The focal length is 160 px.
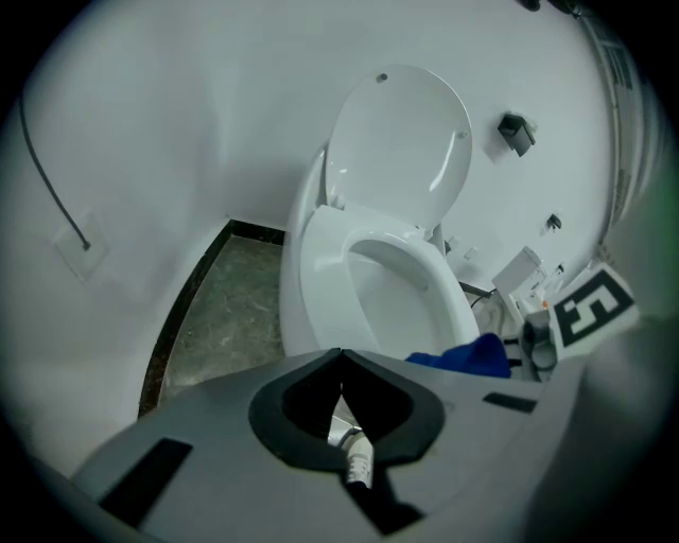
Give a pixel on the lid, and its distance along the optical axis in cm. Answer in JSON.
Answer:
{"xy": [398, 138], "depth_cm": 29.0}

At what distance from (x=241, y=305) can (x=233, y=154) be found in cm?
58.0

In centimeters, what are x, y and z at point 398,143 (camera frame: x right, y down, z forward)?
(13.4, -29.1, 29.8)

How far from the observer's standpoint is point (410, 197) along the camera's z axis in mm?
370

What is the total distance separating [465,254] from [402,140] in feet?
3.36

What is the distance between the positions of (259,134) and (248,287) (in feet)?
1.91

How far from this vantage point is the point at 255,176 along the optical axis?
548 mm

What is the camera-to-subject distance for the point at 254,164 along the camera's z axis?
515 mm

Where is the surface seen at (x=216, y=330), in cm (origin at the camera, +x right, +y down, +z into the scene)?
(-39.5, 19.3, 42.7)

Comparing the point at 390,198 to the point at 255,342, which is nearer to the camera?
the point at 390,198

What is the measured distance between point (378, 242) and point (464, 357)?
287 millimetres

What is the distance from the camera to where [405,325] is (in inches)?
15.65

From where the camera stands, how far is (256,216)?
669mm

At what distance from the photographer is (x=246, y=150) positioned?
47.2cm

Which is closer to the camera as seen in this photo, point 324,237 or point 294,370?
point 294,370

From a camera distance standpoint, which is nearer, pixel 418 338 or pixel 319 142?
pixel 418 338

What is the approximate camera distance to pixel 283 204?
0.64 metres

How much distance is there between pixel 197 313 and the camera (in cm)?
42.9
